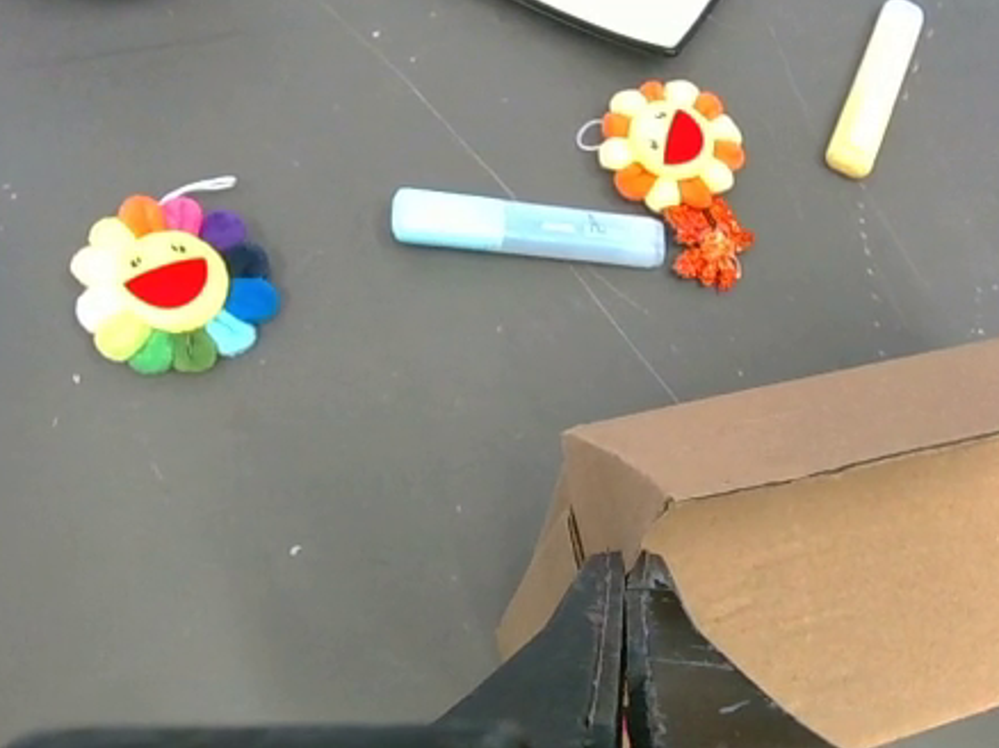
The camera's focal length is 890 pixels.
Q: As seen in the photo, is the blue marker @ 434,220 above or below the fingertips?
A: above
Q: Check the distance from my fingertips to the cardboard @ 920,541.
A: 0.075 m
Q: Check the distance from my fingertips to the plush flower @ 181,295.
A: 0.267 m
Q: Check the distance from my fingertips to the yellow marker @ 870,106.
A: 0.379 m
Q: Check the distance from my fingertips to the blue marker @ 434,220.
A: 0.264 m
